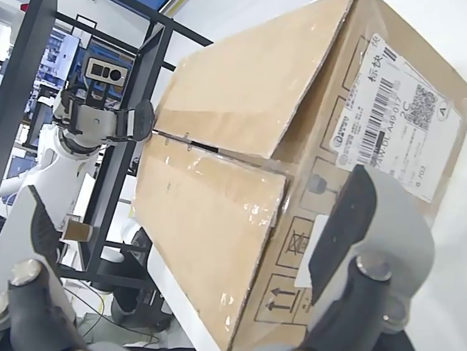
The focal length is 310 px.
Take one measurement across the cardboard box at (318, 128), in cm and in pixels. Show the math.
Physical size ~ 27.3 cm
Opposite edges: (169, 268), (419, 36)
Size in the image = sqrt((419 - 169)**2 + (268 - 36)**2) = 341 px
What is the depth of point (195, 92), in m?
0.34
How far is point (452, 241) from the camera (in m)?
0.23
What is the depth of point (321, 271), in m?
0.09
